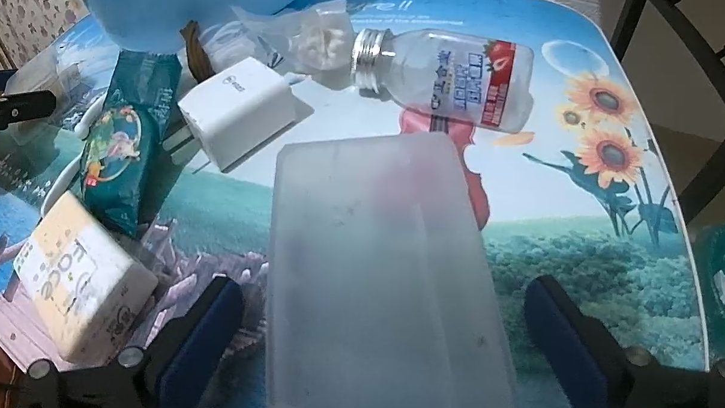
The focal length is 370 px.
Is the bottle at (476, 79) thinner than 70mm across? (Y/N)
Y

Please say which way the bottle must be moved horizontally for it to be centred in this photo.
left

